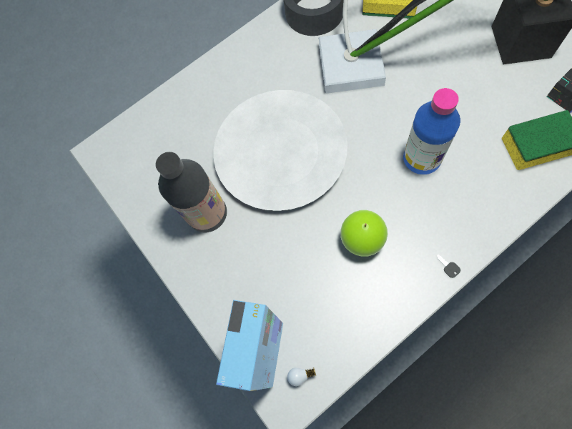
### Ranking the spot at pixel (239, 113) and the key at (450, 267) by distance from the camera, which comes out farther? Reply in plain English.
That's the spot at pixel (239, 113).

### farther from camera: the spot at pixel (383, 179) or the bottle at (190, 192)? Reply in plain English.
The spot at pixel (383, 179) is deeper.

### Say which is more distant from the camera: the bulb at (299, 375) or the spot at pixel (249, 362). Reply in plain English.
I'd go with the bulb at (299, 375).

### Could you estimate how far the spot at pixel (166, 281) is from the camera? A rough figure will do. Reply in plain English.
That's 676 mm.

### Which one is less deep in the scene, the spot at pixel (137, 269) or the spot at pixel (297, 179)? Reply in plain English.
The spot at pixel (297, 179) is closer to the camera.

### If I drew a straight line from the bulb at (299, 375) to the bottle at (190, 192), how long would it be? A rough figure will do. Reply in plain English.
approx 275 mm

